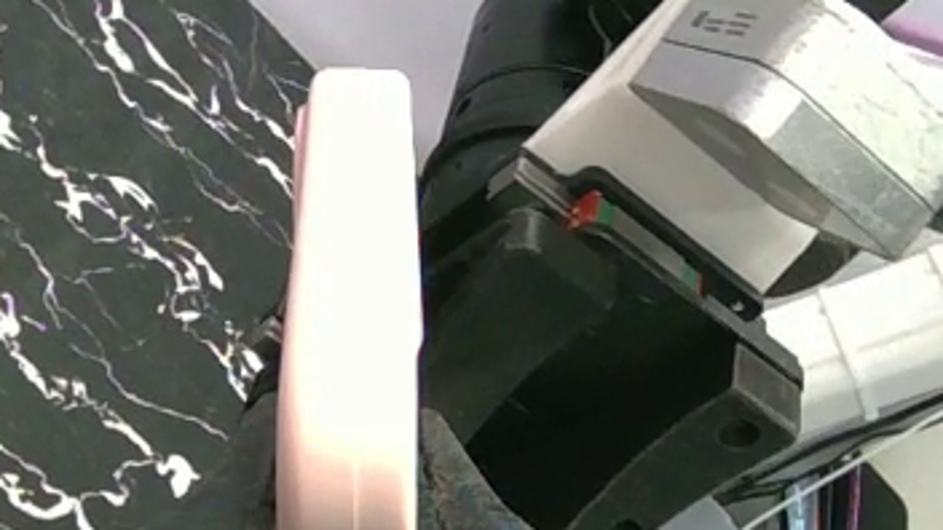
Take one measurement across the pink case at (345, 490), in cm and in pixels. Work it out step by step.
Actual span ~ 1.1 cm
Opposite edges: (276, 490), (413, 491)
Apparent span = sqrt((413 - 276)**2 + (491 - 490)**2) = 137 px
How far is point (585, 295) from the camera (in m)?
0.204
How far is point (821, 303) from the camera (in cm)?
50.7
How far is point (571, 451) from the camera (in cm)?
23.8
